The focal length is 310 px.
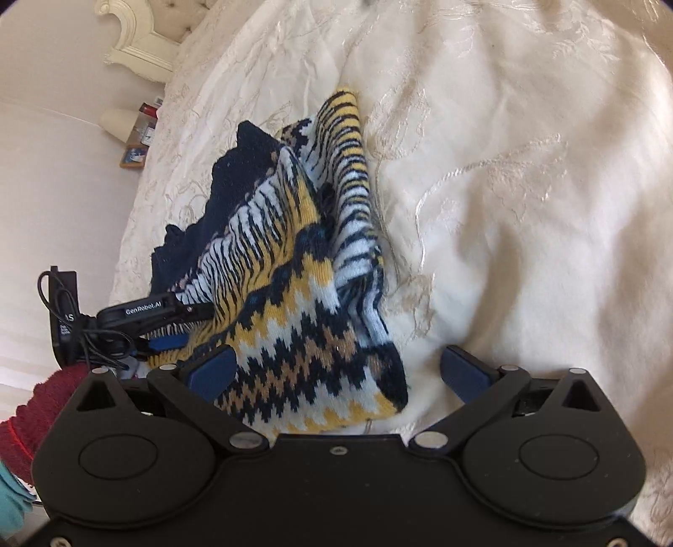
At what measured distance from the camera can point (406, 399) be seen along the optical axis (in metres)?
0.126

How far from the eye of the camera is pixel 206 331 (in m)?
0.266

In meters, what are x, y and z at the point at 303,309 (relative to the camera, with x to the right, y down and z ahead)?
(-0.018, 0.016, 0.156)

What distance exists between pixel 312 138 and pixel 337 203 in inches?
3.25

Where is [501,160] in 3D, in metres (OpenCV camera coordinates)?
(0.073, -0.052, 0.121)

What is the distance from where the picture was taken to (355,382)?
12.5 centimetres

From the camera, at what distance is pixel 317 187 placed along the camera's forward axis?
20.2 centimetres

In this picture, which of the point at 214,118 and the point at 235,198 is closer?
the point at 235,198

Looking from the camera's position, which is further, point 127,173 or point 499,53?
point 127,173

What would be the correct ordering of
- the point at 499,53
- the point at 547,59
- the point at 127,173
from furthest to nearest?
the point at 127,173, the point at 499,53, the point at 547,59

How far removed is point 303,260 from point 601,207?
5.38 inches

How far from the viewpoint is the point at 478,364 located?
0.312 ft

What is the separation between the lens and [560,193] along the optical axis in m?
0.098

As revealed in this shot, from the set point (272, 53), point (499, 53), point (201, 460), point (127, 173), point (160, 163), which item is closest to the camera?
point (201, 460)

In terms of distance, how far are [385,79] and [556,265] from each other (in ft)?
0.510

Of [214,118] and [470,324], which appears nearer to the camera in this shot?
[470,324]

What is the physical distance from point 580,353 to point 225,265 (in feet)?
0.792

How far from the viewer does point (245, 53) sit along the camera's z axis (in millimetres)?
437

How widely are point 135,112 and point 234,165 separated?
5.881 ft

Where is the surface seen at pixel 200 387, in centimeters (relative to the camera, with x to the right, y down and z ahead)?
(-4.7, 3.7, 9.4)

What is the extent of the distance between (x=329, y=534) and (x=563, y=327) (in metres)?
0.102

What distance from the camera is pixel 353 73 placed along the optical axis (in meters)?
0.198

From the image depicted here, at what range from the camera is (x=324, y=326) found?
0.140 m
